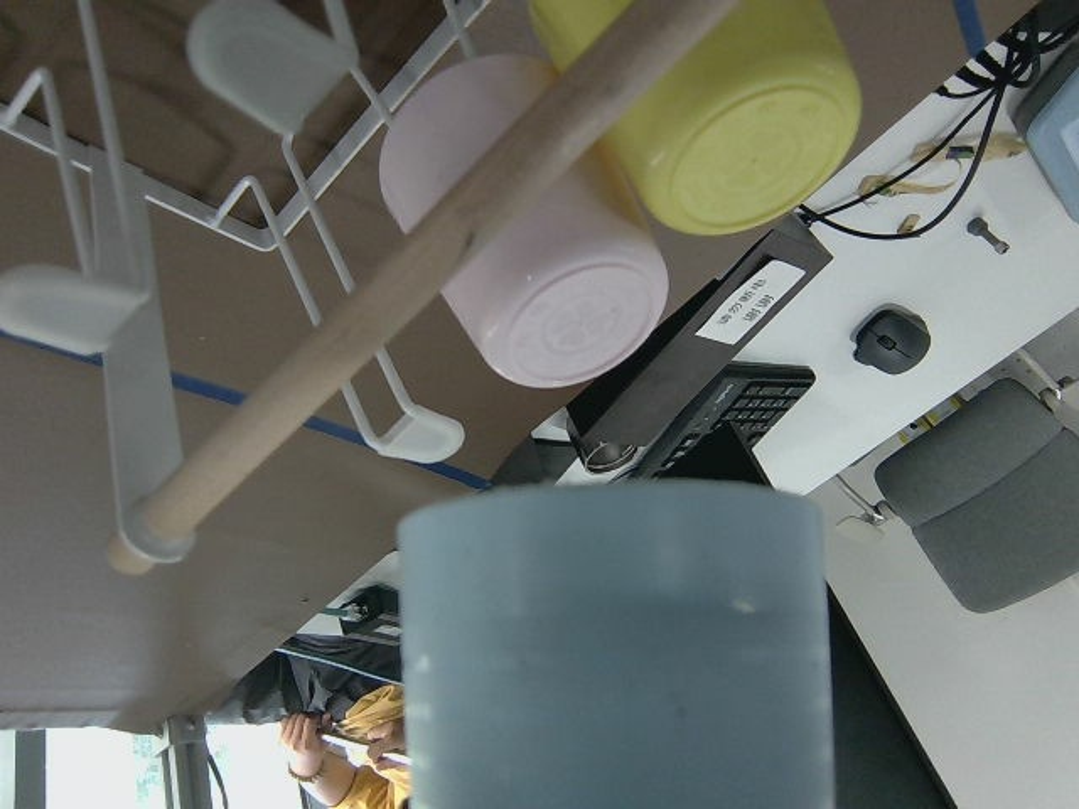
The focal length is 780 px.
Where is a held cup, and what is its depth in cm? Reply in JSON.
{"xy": [614, 639], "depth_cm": 10.0}
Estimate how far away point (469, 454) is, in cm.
54.0
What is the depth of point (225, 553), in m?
0.526
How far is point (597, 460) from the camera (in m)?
0.709
